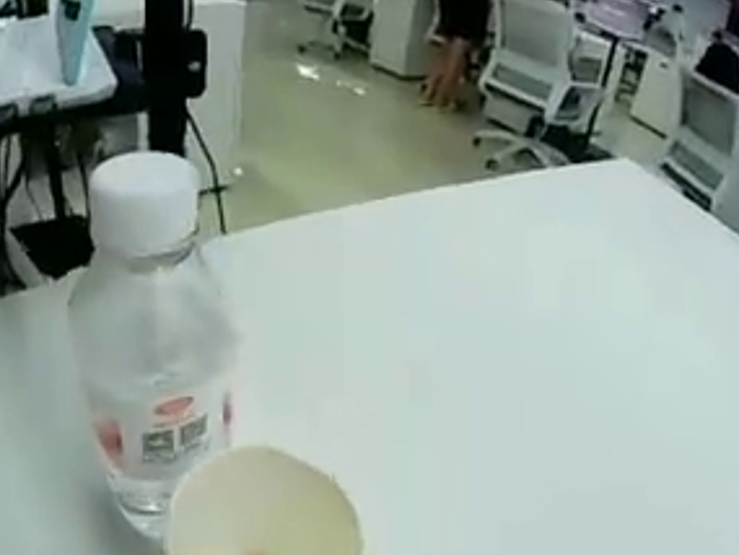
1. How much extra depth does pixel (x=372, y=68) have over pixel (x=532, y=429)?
The gap is 371.8 cm.
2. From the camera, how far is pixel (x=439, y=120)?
Close to 337.6 cm.
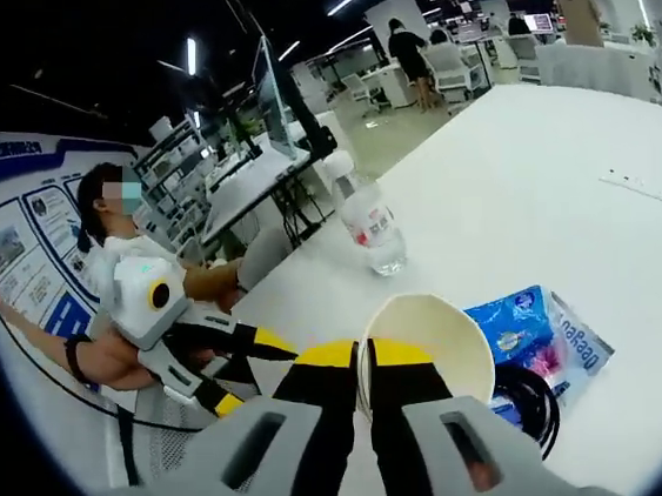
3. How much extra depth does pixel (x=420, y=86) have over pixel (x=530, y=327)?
The gap is 257.4 cm.
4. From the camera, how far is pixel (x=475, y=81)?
Close to 193.7 cm.
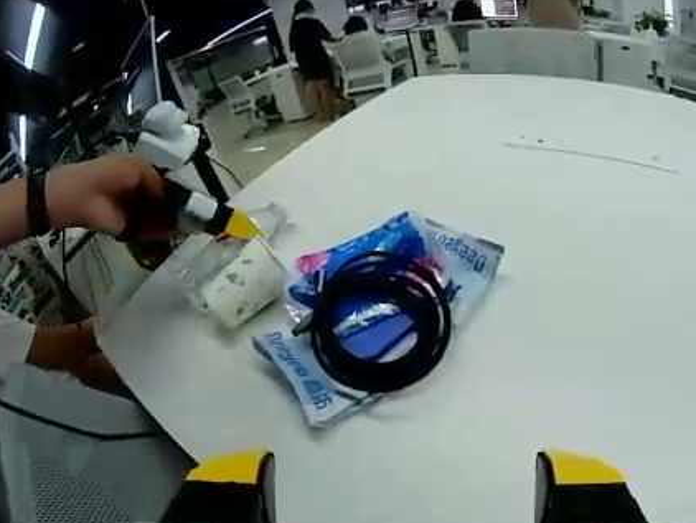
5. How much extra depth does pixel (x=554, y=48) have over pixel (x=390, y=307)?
The gap is 56.7 cm.
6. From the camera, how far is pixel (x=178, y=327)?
Close to 38.7 cm.
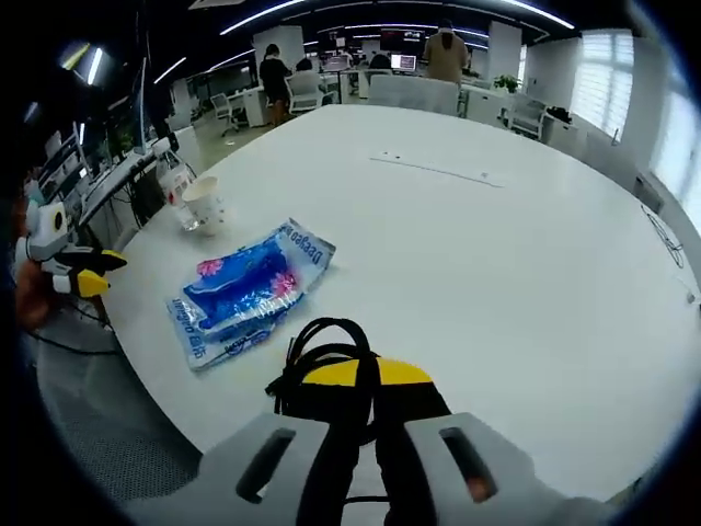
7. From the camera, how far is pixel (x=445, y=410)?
Close to 6.1 cm.
